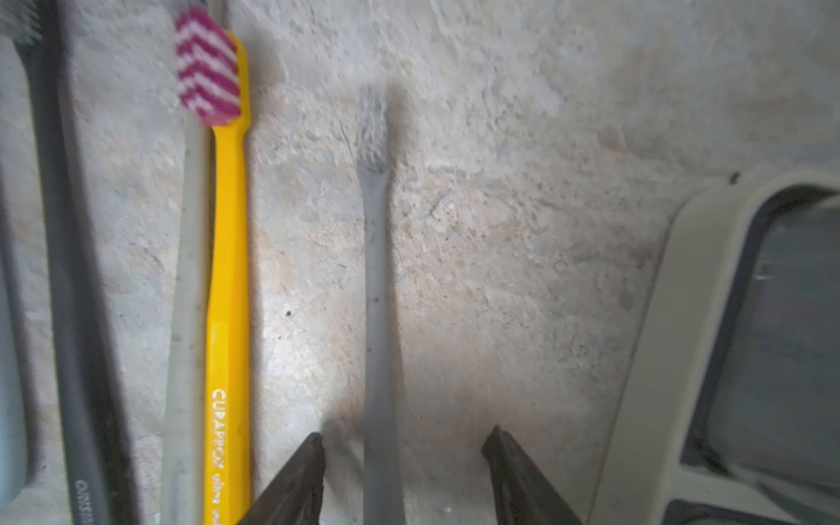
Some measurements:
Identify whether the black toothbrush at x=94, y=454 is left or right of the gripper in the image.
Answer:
Hmm, left.
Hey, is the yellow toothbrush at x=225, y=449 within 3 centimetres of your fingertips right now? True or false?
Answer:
False
